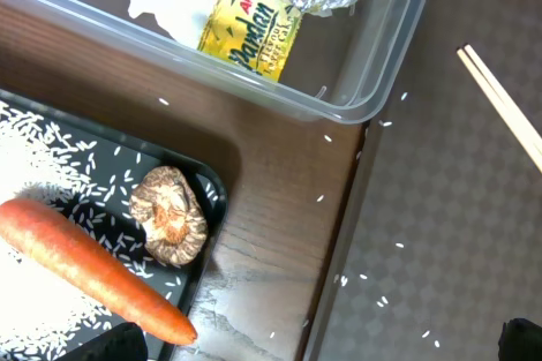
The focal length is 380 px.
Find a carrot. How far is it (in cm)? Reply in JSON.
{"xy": [39, 232], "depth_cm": 20.7}
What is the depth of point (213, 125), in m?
0.258
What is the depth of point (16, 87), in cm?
23.4
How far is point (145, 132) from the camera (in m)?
0.250
